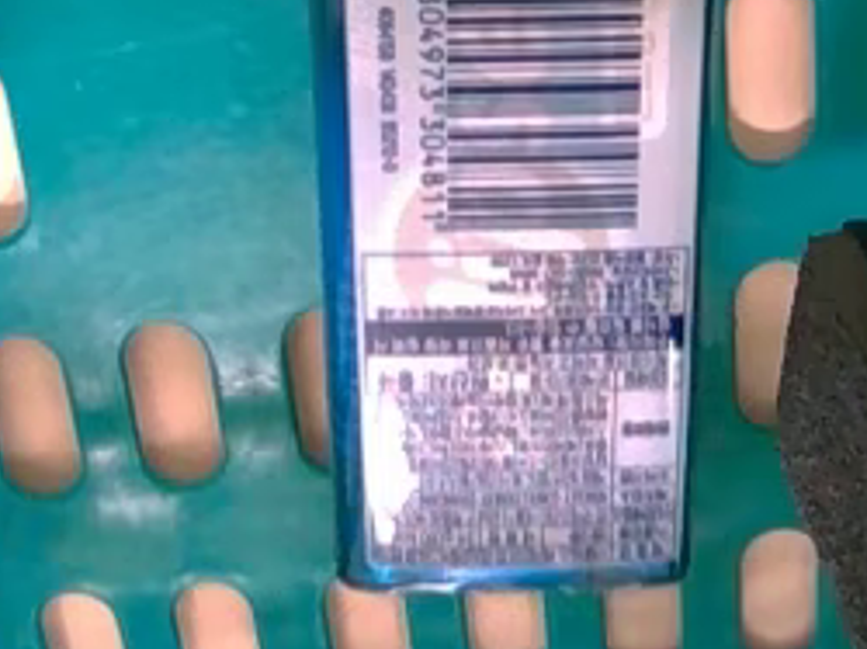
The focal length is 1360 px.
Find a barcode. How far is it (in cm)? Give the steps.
Position in the image: (542, 50)
Endpoints: (449, 104), (639, 104)
Span in pixels = 639 - 449 = 190 px
Real span ≈ 2.0 cm
Depth = focal length * real span / span in pixels = 1360 * 2.0 / 190 = 14.3 cm
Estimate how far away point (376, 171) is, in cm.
14.5
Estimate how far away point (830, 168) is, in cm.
15.8
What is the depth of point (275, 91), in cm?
15.5
